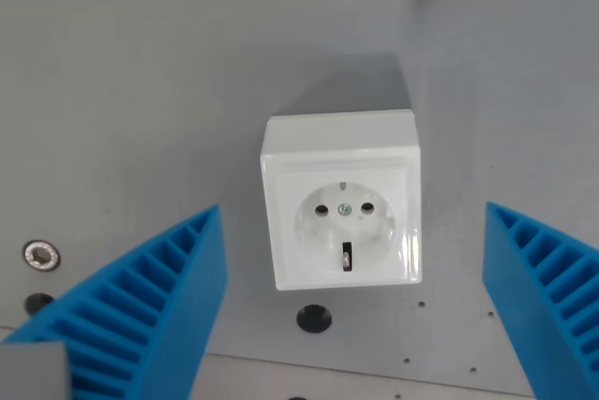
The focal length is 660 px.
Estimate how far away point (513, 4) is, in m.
0.268
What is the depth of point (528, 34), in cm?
27.3
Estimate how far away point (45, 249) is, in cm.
31.8
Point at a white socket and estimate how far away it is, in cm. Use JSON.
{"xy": [342, 172], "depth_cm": 25.1}
